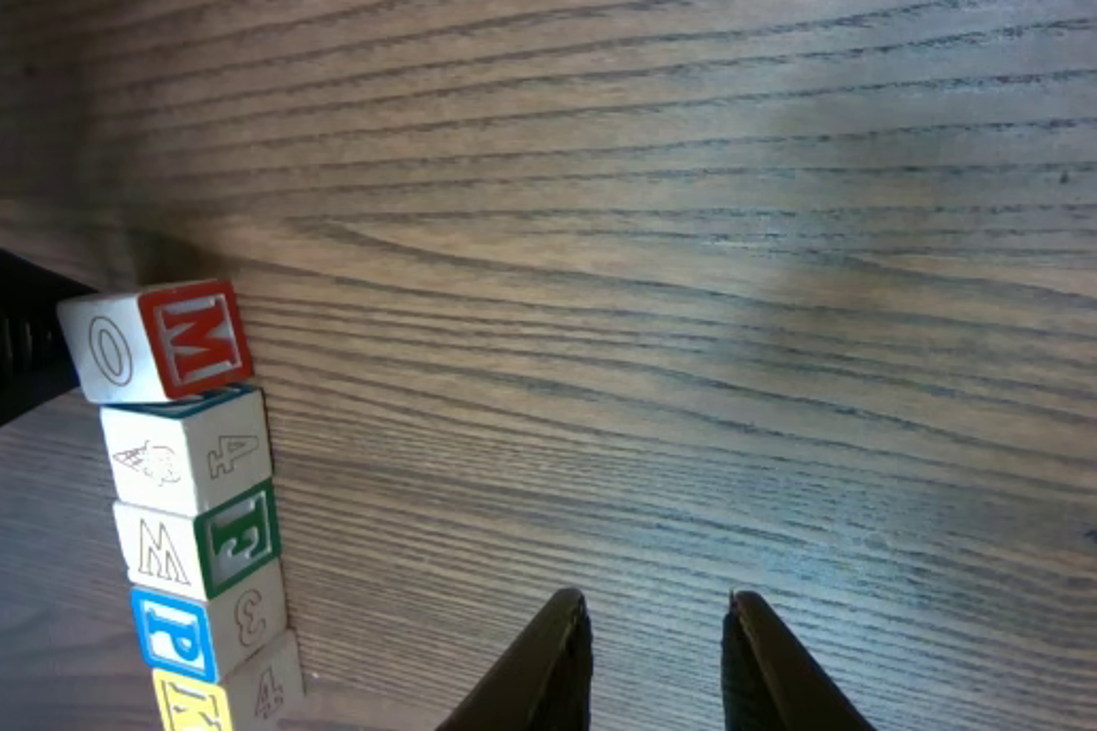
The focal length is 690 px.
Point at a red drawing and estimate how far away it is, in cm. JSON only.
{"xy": [188, 313], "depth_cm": 19.1}
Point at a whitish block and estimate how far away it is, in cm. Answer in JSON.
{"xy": [222, 717], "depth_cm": 22.1}
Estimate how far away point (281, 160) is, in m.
0.189
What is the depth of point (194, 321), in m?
0.193
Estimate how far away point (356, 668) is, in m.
0.240
